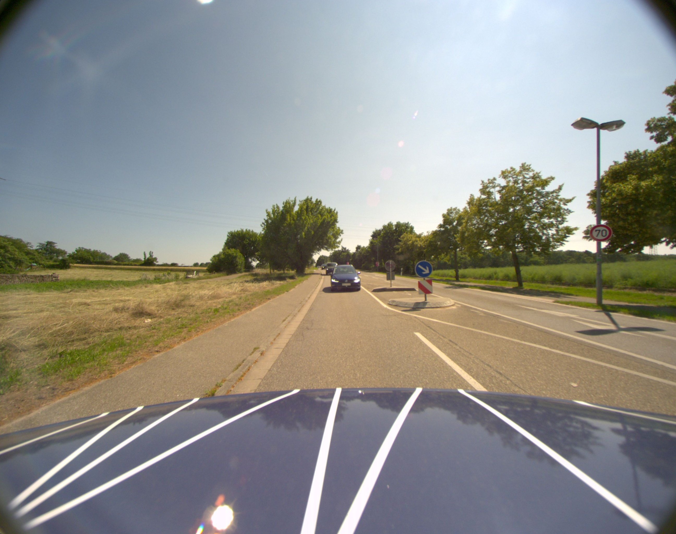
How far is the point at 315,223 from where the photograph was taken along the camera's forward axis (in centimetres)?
3710

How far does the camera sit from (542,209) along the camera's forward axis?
16.0m

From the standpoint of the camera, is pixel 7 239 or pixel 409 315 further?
pixel 7 239

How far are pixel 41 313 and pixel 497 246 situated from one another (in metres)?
22.3

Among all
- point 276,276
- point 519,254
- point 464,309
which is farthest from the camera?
point 276,276

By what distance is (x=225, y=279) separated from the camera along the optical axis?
46.6 metres

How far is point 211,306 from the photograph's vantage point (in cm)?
922

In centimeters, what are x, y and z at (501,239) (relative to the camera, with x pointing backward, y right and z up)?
(-1529, 1047, 194)

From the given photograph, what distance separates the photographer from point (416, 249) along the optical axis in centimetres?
3467

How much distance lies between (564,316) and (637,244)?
470cm

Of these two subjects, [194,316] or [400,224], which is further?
[400,224]

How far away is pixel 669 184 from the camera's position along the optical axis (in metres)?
8.24

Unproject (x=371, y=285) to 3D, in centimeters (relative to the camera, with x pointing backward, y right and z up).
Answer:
(-1806, 247, -124)

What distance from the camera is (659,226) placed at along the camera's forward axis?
7.48 meters

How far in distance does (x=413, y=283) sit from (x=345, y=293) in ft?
26.6

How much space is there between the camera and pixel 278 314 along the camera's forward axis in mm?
8007

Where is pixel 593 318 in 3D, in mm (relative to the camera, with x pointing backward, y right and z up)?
(-6741, 7208, -1384)

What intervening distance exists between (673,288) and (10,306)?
3568 centimetres

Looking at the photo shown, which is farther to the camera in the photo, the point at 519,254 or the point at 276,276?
the point at 276,276

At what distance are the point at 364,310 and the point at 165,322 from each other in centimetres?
620

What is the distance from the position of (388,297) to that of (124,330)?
9845mm

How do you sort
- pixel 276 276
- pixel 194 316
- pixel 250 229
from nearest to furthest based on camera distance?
pixel 194 316 < pixel 276 276 < pixel 250 229

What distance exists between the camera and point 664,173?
848 cm
